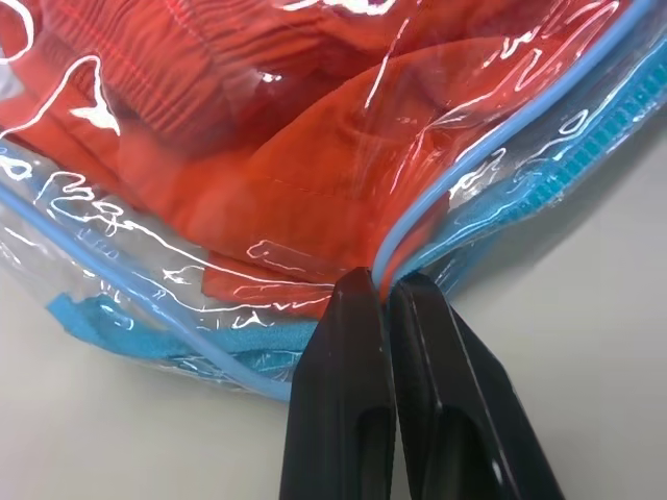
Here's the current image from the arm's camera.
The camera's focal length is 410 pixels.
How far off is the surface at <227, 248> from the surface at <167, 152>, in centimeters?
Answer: Roughly 3.3 cm.
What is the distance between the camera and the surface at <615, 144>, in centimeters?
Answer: Roughly 8.4 cm.
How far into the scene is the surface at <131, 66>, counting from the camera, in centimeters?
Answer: Roughly 11.1 cm.
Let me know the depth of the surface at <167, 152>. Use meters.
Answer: Roughly 0.115 m.
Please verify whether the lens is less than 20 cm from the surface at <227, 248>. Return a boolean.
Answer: True
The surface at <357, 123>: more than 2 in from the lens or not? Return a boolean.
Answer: True
